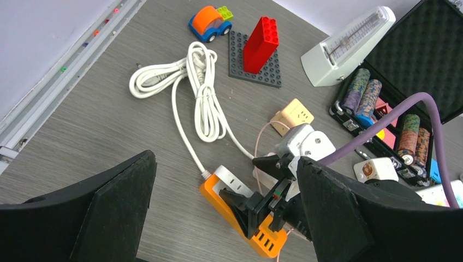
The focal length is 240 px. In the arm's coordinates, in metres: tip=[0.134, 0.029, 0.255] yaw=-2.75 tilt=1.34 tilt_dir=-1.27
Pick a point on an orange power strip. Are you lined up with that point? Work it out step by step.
Orange power strip: pixel (267, 241)
Going straight down, the gripper lands at: (168, 209)
Error right in the picture ≈ 0.151 m
Error up in the picture ≈ -0.044 m
Picture right, in the arm's axes = (cos(yaw), sin(yaw)) = (cos(-2.75), sin(-2.75)) = (-0.924, -0.382)
Picture up, in the arm's axes = (-sin(yaw), cos(yaw)) = (0.382, -0.924)
Move = error right · picture right + error up · picture up = 0.151 · (-0.924, -0.382) + (-0.044) · (0.382, -0.924) = (-0.156, -0.017) m
Goal = tip + move = (0.134, 0.029) + (-0.156, -0.017) = (-0.022, 0.012) m
Distance to move = √((-0.156)² + (-0.017)²) = 0.157 m
Lined up (within 0.02 m)? 0.157 ≥ 0.02, so no
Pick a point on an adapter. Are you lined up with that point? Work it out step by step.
Adapter: pixel (295, 114)
Going straight down, the gripper lands at: (168, 209)
Error right in the picture ≈ 0.212 m
Error up in the picture ≈ 0.179 m
Picture right, in the arm's axes = (cos(yaw), sin(yaw)) = (cos(-2.75), sin(-2.75)) = (-0.924, -0.382)
Picture up, in the arm's axes = (-sin(yaw), cos(yaw)) = (0.382, -0.924)
Move = error right · picture right + error up · picture up = 0.212 · (-0.924, -0.382) + 0.179 · (0.382, -0.924) = (-0.128, -0.246) m
Goal = tip + move = (0.134, 0.029) + (-0.128, -0.246) = (0.006, -0.217) m
Distance to move = √((-0.128)² + (-0.246)²) = 0.277 m
Lined up (within 0.02 m)? 0.277 ≥ 0.02, so no
